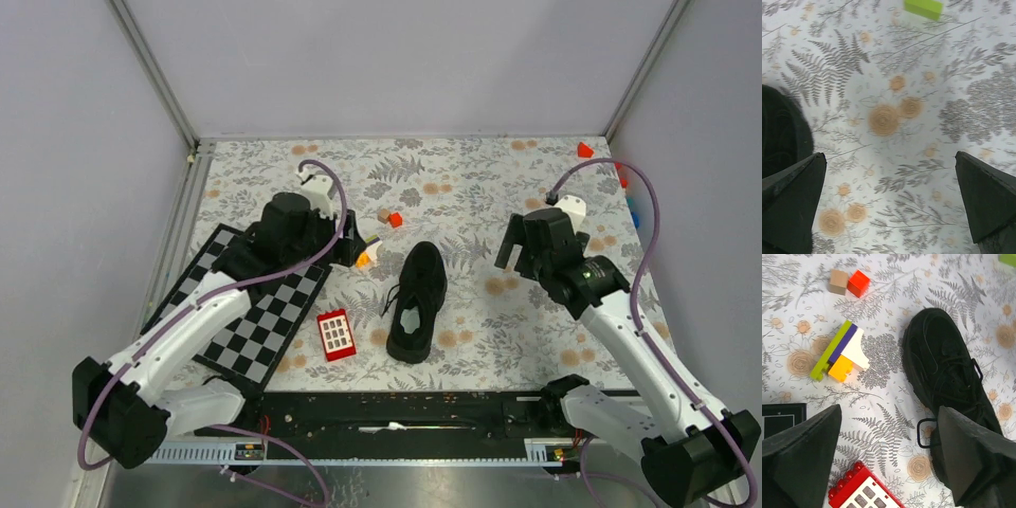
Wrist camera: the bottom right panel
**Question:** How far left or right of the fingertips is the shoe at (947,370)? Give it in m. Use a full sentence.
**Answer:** Taken left-right from the claw, the shoe at (947,370) is located 0.075 m to the right.

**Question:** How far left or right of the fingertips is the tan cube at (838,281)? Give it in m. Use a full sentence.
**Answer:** Taken left-right from the claw, the tan cube at (838,281) is located 0.078 m to the left.

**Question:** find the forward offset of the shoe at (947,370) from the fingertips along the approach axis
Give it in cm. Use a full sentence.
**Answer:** The forward offset of the shoe at (947,370) from the gripper's fingertips along the approach axis is 12.6 cm.

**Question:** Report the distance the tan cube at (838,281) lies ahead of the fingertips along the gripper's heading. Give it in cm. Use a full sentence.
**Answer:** To be level with the tan cube at (838,281), the gripper must still advance 24.9 cm.

